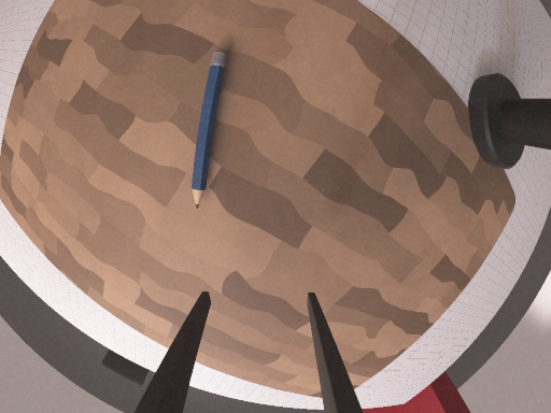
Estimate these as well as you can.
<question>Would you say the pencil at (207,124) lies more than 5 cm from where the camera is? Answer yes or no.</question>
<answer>Yes.</answer>
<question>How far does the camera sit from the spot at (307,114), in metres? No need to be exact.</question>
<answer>That's 0.13 m.</answer>
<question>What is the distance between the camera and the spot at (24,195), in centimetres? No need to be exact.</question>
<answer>14 cm or so.</answer>
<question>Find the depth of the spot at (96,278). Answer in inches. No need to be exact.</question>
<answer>It's about 6 in away.</answer>
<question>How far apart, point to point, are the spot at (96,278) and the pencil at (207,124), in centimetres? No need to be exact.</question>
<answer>19 cm or so.</answer>
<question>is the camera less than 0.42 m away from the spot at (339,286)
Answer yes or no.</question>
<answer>Yes.</answer>
